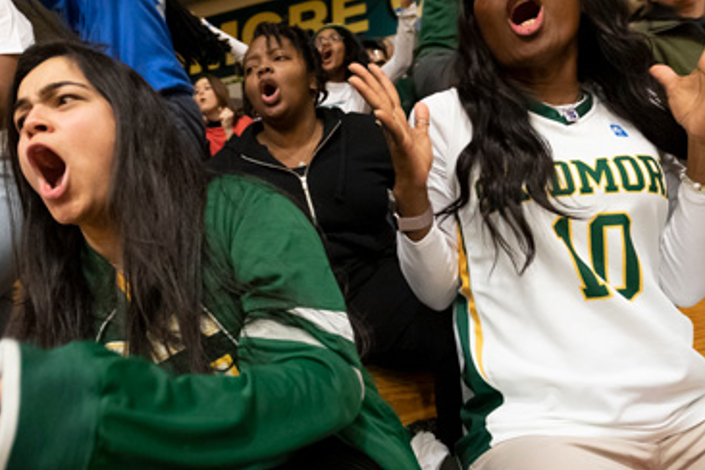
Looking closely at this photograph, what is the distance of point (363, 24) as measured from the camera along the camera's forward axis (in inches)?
295

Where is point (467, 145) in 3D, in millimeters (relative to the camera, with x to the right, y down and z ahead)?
(220, -175, 1427)

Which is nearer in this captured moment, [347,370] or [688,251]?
[347,370]

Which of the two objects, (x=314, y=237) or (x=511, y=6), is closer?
(x=314, y=237)

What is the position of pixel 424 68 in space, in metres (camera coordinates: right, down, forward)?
(0.27, -0.65, 2.82)

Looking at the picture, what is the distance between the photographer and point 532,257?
1290mm

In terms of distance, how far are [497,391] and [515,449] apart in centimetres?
13

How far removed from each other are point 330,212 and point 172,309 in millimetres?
1112

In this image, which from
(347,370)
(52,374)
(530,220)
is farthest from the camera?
(530,220)

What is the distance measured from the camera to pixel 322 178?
7.00 feet

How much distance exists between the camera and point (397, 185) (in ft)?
4.24

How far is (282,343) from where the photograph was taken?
3.03ft

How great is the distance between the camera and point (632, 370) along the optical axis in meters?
1.20

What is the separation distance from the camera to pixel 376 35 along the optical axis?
24.4 feet

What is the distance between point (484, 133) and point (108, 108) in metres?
0.71

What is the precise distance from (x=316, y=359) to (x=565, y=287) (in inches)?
21.8

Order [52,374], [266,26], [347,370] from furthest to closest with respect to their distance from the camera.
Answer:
[266,26] > [347,370] > [52,374]

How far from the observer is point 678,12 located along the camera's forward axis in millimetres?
2898

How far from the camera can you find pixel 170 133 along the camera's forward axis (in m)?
1.16

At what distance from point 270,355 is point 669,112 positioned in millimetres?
1042

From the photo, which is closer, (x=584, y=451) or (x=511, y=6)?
(x=584, y=451)

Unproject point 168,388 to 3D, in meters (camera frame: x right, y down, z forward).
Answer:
(-0.19, 0.16, 0.71)

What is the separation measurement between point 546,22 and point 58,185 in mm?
993
